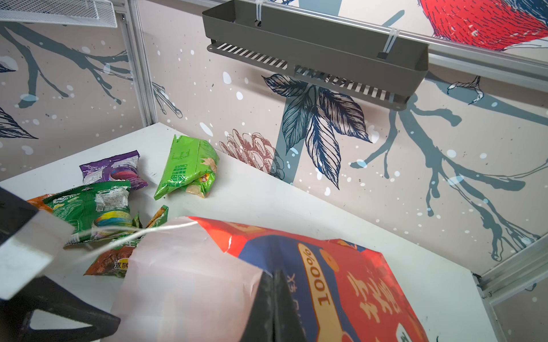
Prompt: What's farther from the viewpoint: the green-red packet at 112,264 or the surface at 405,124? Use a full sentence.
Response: In terms of distance to the camera, between the green-red packet at 112,264 and the surface at 405,124 the larger belongs to the surface at 405,124.

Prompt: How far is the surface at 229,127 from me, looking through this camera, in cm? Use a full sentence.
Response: From the viewpoint of this photo, the surface at 229,127 is 66.8 cm away.

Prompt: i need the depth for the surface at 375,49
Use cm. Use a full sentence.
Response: Relative to the camera, the surface at 375,49 sits at a depth of 36.3 cm.

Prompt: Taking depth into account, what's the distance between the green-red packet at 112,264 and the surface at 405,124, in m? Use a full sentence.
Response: The vector from the green-red packet at 112,264 to the surface at 405,124 has a length of 0.649 m.

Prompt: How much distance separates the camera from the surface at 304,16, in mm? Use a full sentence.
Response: The camera sees the surface at 304,16 at a depth of 383 mm.

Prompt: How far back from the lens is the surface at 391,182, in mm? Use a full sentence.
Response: The depth of the surface at 391,182 is 519 mm.

